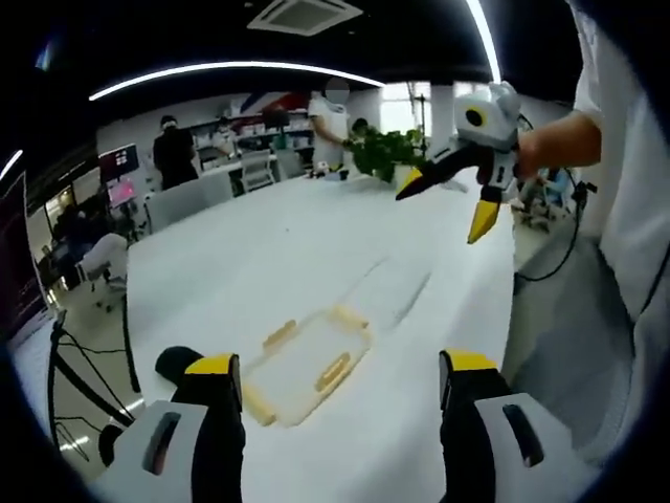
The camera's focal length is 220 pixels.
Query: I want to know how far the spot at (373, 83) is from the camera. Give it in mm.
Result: 4448
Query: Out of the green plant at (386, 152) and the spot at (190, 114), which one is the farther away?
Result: spot at (190, 114)
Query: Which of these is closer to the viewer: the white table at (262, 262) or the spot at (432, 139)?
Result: white table at (262, 262)
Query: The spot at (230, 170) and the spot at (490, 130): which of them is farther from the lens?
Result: spot at (230, 170)
